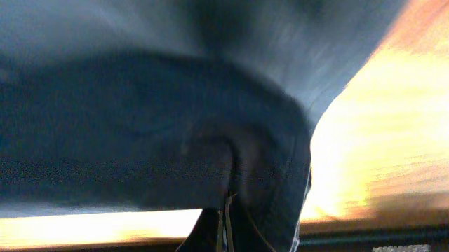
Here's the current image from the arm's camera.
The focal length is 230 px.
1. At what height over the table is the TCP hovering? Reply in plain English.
To bring its tips level with the table, the hand must descend 0.073 metres.
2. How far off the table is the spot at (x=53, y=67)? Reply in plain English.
The spot at (x=53, y=67) is 0.000 metres above the table.
